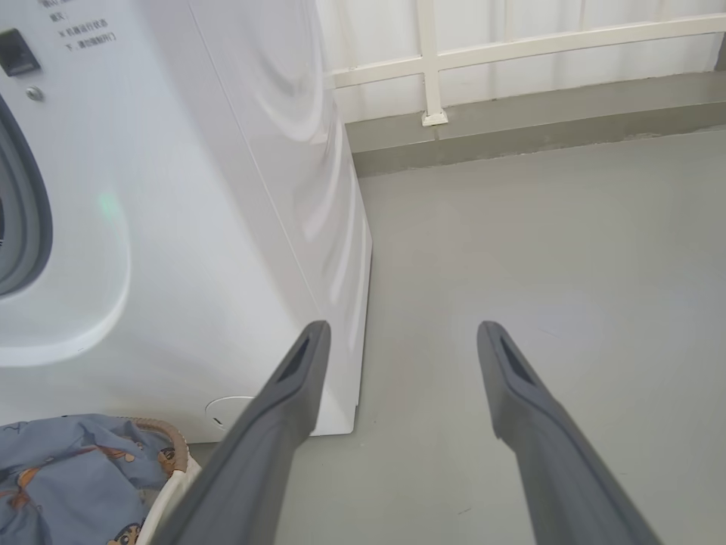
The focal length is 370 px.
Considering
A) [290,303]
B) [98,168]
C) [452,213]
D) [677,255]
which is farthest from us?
[452,213]

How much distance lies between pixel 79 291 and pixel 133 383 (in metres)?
0.12

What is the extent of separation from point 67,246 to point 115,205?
0.277 feet

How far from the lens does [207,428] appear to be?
47.2cm

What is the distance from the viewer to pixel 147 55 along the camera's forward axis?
19.3cm

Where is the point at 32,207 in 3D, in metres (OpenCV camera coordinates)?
(-0.242, -0.048, 0.283)

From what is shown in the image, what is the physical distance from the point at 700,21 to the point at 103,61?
4.077ft

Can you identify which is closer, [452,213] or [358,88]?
[452,213]

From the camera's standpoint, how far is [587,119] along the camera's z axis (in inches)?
36.49

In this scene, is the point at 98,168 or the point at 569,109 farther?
the point at 569,109

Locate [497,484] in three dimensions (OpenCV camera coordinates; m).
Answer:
(0.148, 0.234, 0.401)

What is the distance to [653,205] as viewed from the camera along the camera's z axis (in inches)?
27.68

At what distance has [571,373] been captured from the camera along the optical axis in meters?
0.48

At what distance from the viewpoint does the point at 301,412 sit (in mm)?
80

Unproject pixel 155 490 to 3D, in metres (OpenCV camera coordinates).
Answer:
(-0.188, 0.198, 0.346)

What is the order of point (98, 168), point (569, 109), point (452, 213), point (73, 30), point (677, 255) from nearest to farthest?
1. point (73, 30)
2. point (98, 168)
3. point (677, 255)
4. point (452, 213)
5. point (569, 109)

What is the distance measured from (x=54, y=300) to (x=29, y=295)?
24 millimetres

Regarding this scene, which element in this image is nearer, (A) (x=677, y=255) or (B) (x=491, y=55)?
(A) (x=677, y=255)

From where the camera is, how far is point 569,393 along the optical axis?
457 mm

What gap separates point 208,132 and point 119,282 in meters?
0.17

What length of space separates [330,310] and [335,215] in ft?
0.45

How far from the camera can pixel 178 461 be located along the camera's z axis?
356mm

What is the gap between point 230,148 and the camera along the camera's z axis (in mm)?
249
